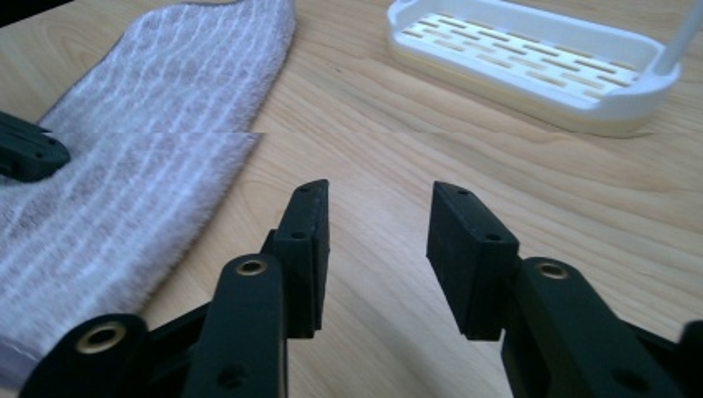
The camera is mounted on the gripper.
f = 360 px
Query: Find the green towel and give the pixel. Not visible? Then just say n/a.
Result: n/a
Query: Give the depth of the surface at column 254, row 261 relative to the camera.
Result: About 7.4 cm
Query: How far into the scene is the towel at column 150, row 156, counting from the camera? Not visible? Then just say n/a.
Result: About 20.0 cm
